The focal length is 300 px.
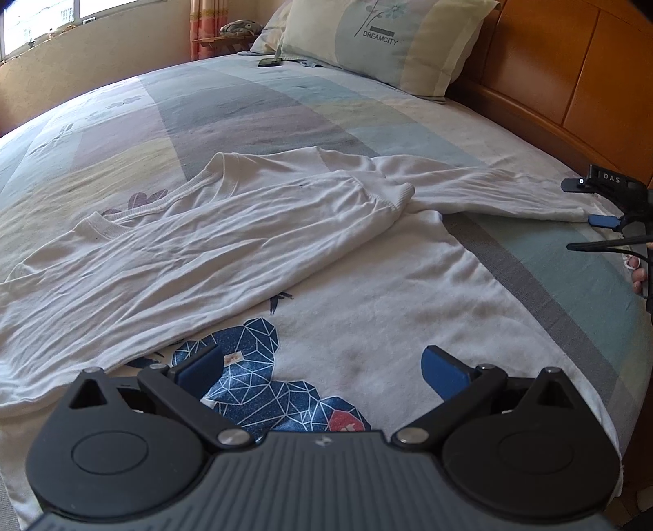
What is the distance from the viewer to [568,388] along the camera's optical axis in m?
0.065

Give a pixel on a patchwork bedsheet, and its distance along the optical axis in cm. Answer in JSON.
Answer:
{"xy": [244, 106], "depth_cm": 46.9}

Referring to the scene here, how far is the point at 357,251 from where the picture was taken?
9.49 inches

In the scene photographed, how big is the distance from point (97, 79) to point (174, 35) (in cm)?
63.1

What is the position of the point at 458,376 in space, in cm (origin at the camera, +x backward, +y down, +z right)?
(-10.2, 3.8, 5.1)

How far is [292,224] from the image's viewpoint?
257 millimetres

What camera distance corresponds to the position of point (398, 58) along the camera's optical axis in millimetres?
591

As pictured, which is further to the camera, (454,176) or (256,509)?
(454,176)

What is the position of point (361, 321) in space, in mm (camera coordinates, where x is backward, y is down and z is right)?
(-200, 30, 25)

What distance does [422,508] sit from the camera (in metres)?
0.039

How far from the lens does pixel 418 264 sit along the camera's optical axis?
23.8cm

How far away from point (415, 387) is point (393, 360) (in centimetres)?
2.3

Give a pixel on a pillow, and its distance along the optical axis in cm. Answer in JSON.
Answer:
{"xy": [388, 36], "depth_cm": 57.2}

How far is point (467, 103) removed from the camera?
0.669m

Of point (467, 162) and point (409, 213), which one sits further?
point (467, 162)

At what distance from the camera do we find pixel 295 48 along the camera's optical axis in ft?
2.720

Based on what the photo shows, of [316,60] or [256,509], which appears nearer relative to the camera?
[256,509]

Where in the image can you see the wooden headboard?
[579, 82]

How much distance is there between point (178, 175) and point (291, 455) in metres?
0.337

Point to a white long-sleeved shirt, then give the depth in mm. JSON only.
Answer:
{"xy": [253, 244], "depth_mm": 237}

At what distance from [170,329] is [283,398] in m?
0.087
